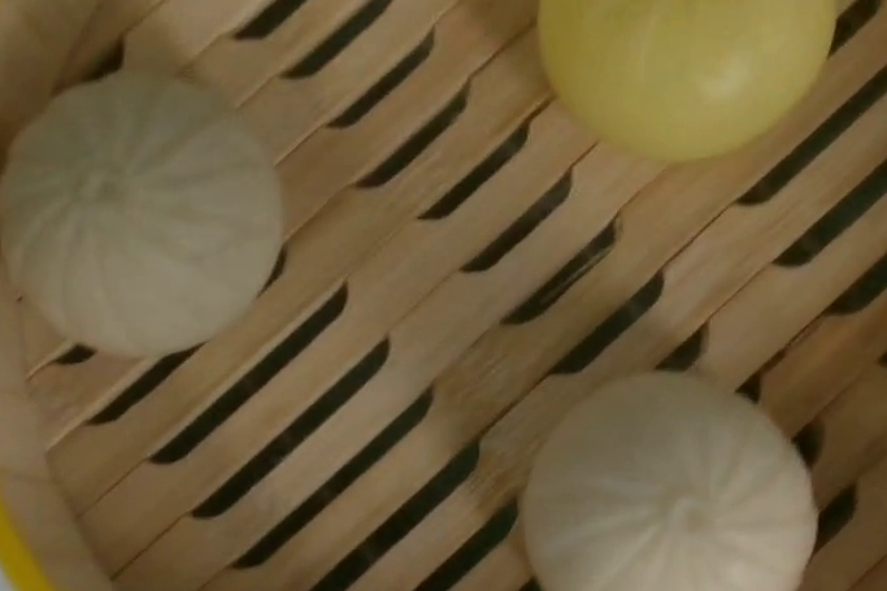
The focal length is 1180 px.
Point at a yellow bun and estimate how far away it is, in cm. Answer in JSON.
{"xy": [688, 29], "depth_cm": 21.2}
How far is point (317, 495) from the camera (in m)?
0.242
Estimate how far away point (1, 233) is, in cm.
21.7
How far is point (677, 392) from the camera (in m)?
0.209
